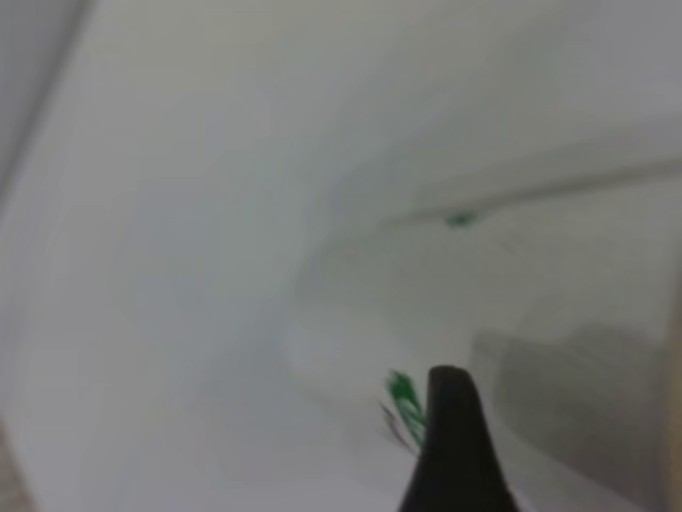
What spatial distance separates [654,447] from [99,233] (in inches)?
12.78

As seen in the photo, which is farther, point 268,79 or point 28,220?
point 28,220

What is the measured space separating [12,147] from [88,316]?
0.131m

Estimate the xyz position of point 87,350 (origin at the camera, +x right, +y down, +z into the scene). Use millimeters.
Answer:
(-175, 58, 442)

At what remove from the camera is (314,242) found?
0.947 ft

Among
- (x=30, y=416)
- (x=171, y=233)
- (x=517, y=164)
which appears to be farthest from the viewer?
(x=30, y=416)

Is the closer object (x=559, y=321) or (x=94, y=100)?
(x=559, y=321)

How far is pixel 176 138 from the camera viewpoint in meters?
0.337

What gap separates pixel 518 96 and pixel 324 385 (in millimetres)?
155

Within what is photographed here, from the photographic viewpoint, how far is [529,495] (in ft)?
0.795

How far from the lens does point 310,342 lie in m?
0.302

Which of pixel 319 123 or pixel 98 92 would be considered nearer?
pixel 319 123

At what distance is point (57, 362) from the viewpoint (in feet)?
1.558

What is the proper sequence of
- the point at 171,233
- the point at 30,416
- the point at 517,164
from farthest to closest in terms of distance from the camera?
the point at 30,416
the point at 171,233
the point at 517,164

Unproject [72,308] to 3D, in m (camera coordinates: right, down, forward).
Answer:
(-0.186, 0.030, 0.444)

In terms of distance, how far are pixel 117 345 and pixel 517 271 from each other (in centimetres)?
28.2

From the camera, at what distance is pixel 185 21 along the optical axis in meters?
0.316

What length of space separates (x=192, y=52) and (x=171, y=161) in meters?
0.058

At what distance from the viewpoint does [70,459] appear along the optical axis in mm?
492

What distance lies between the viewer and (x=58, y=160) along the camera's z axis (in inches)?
16.44

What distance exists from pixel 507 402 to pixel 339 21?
16.0 centimetres

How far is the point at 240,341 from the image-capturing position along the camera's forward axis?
0.335 metres

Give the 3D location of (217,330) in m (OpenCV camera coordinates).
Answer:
(-0.069, 0.035, 0.346)
